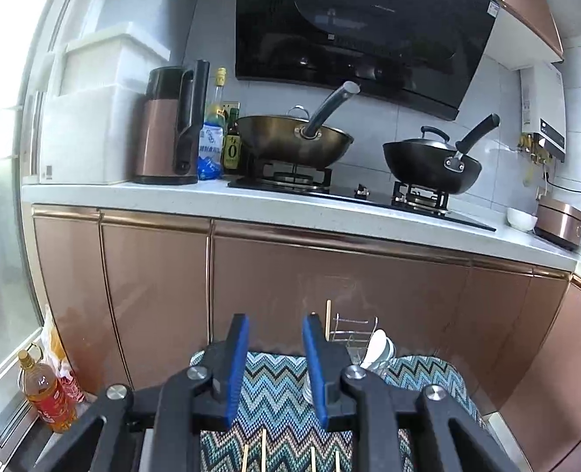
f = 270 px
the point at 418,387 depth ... 0.466 metres
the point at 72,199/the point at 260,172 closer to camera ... the point at 72,199
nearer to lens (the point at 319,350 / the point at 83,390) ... the point at 319,350
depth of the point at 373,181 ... 1.039 metres
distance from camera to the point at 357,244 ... 0.496 metres
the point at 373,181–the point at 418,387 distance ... 0.791 metres
